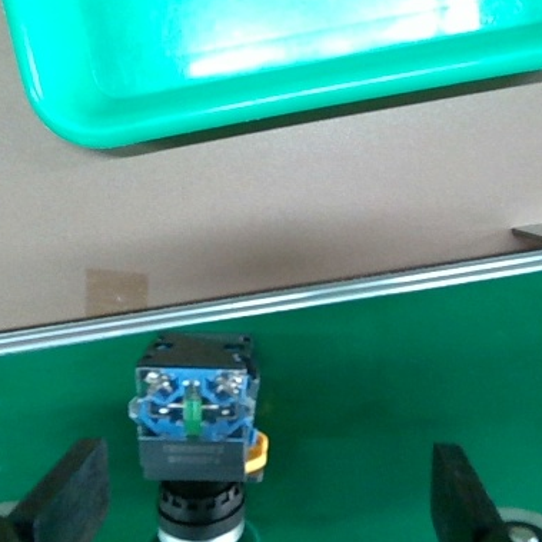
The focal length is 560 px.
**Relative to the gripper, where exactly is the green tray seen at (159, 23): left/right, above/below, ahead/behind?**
Left by 5 cm / up by 15 cm / forward by 10 cm.

